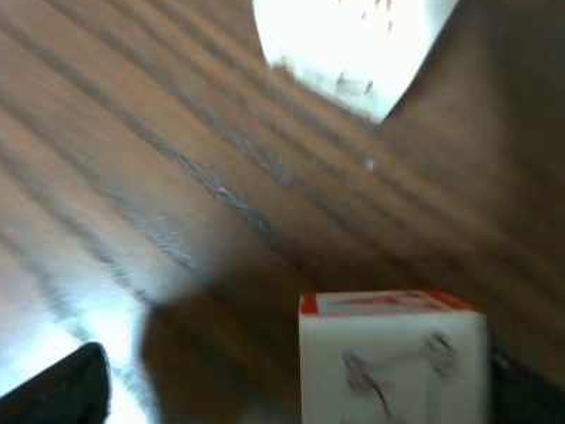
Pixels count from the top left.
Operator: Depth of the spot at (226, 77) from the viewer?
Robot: Around 10.9 cm.
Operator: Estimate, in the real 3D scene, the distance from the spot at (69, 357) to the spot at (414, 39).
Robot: Around 8.3 cm.
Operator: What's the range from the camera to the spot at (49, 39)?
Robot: Around 11.2 cm.
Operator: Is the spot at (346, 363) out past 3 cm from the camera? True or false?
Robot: True.
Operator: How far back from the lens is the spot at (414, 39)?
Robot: Around 7.8 cm.
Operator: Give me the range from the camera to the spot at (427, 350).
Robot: Around 7.5 cm.
